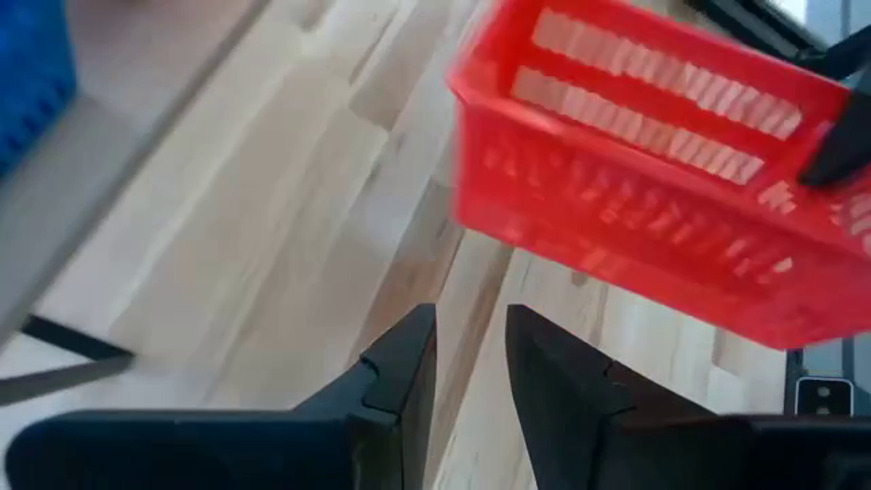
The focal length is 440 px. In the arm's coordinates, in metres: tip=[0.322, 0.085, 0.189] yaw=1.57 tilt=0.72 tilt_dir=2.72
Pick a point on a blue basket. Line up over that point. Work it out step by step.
Blue basket: at (37, 70)
Where the gripper would land: (351, 364)
Gap right in the image ≈ -0.117 m
Gap up in the image ≈ 0.070 m
Image right, in the arm's axes = (cos(yaw), sin(yaw)) = (cos(1.57), sin(1.57)) = (0.001, 1.000)
Image up, in the arm's axes = (-sin(yaw), cos(yaw)) = (-1.000, 0.001)
Move = gap right · image right + gap up · image up = -0.117 · (0.001, 1.000) + 0.070 · (-1.000, 0.001) = (-0.070, -0.117) m
New position = tip + move = (0.322, 0.085) + (-0.070, -0.117) = (0.252, -0.032) m
Distance to move = √((-0.070)² + (-0.117)²) = 0.136 m
Lined up to begin with (within 0.02 m)? 0.136 ≥ 0.02, so no
